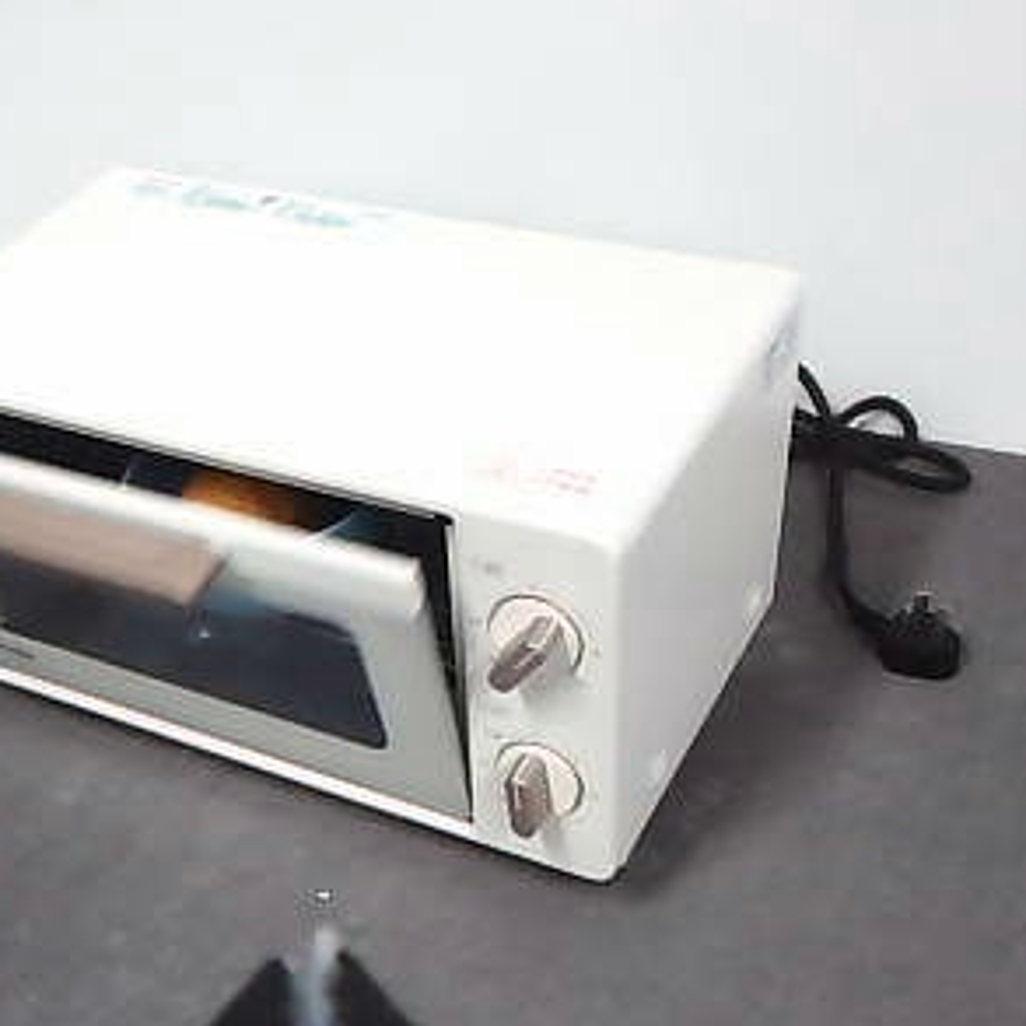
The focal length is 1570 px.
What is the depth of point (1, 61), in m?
1.015
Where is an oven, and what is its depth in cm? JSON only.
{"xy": [576, 344], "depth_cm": 63.2}
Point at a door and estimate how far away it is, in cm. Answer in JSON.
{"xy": [138, 555], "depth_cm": 62.3}
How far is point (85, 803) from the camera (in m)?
0.753
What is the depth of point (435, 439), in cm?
59.3
